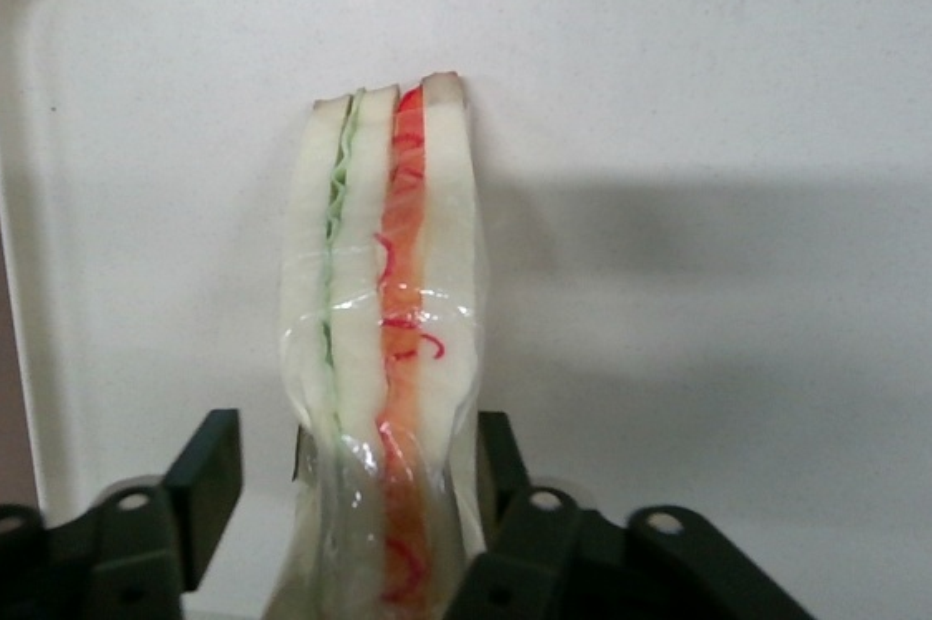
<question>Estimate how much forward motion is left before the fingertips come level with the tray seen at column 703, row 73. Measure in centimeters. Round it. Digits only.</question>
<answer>3</answer>
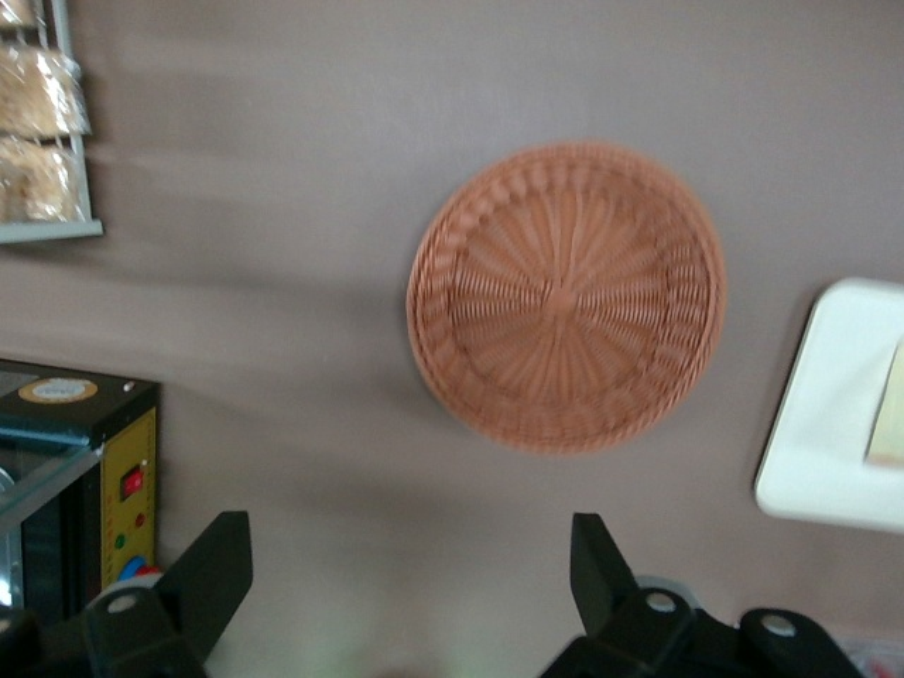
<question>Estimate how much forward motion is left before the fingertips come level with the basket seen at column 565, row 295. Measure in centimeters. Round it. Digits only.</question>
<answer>40</answer>
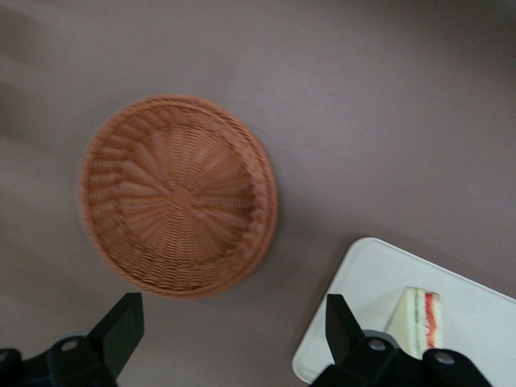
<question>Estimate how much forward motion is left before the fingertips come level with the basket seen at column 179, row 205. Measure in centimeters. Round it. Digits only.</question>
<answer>32</answer>
